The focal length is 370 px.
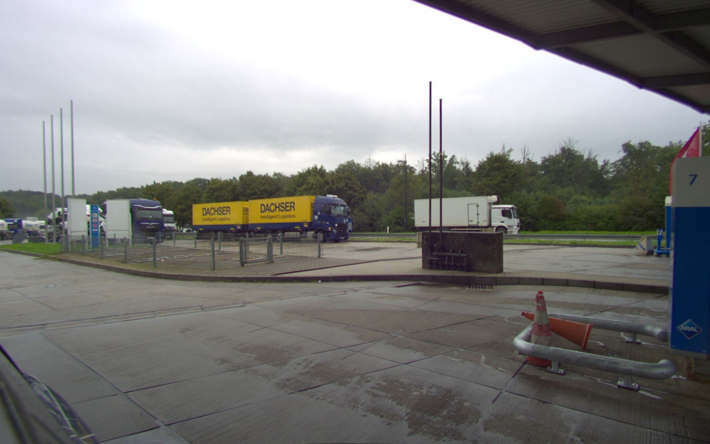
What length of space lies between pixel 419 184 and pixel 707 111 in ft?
111

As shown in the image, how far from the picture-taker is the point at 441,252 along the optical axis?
10.3 metres

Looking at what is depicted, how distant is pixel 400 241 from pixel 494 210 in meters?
11.1

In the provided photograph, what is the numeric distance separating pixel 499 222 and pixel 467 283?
28.1 m

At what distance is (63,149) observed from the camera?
26832mm

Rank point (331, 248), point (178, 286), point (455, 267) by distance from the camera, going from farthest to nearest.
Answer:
point (331, 248), point (455, 267), point (178, 286)

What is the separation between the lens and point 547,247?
71.9 ft

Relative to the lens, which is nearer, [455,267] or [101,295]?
[101,295]

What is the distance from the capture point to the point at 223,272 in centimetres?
1081

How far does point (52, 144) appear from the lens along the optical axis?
28296 mm

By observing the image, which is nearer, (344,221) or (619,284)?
(619,284)

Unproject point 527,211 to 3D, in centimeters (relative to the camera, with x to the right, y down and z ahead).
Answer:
(1939, -93, 4008)

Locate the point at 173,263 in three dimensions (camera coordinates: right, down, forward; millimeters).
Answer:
(-6267, 1505, 13172)

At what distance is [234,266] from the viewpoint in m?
11.8

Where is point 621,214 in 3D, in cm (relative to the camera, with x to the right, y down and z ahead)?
(2734, -57, 3709)

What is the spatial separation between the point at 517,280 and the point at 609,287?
5.94ft

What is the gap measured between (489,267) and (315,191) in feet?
145

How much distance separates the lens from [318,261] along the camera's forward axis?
44.5 ft

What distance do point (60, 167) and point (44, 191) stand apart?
5246 mm

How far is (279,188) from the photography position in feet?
199

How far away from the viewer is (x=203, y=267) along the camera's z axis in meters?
12.0

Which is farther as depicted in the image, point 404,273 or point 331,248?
point 331,248

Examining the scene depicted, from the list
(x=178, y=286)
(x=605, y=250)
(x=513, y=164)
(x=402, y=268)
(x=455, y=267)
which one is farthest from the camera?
(x=513, y=164)
